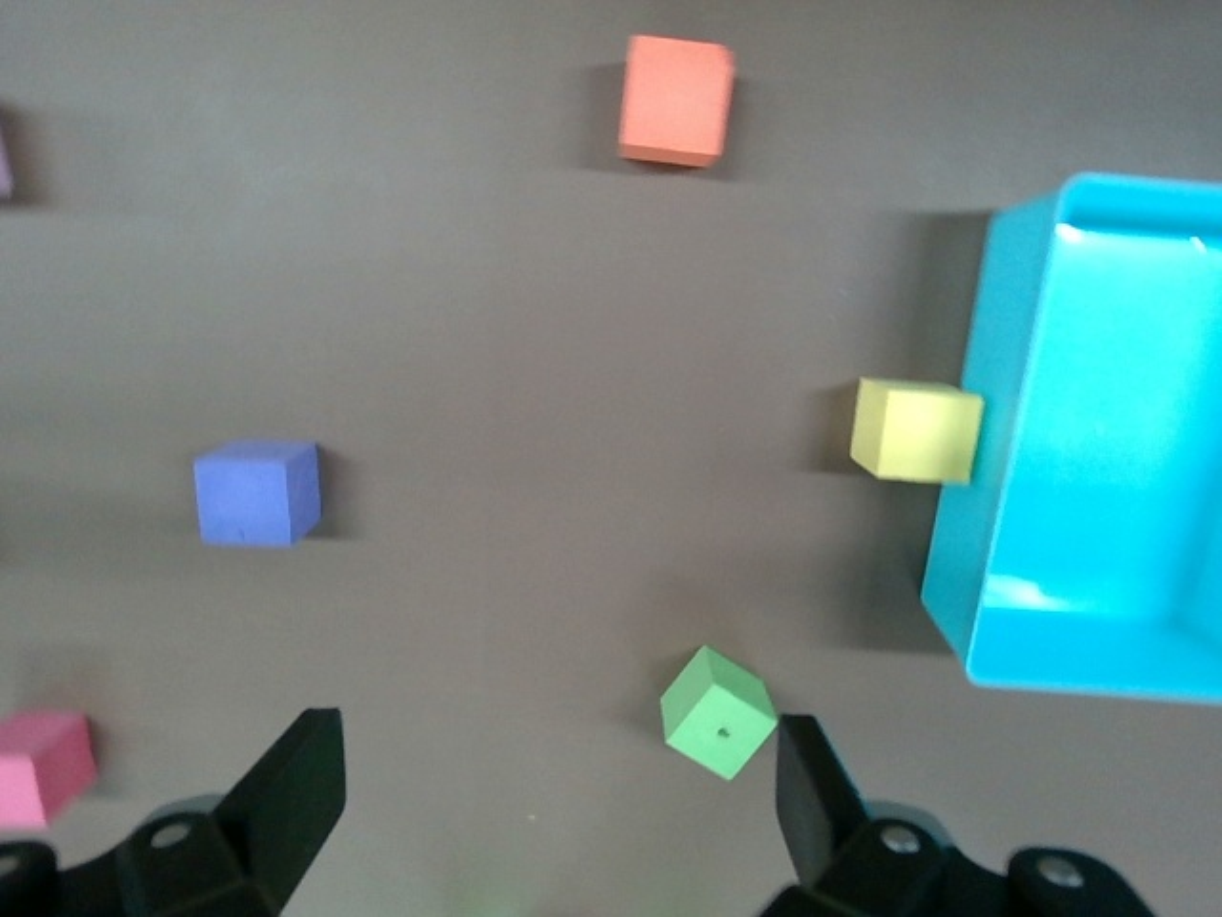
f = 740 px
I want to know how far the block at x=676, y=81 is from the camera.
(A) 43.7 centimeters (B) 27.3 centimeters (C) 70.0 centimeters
A
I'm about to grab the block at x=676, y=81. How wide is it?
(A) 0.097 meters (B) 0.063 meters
B
